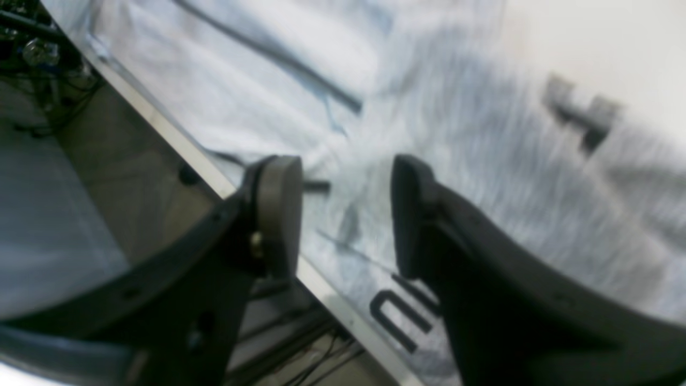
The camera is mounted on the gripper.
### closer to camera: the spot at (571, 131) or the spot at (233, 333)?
Closer: the spot at (233, 333)

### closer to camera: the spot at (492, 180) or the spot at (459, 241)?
Closer: the spot at (459, 241)

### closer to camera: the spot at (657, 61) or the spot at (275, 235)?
Closer: the spot at (275, 235)

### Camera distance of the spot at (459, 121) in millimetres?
Looks like 148 millimetres.

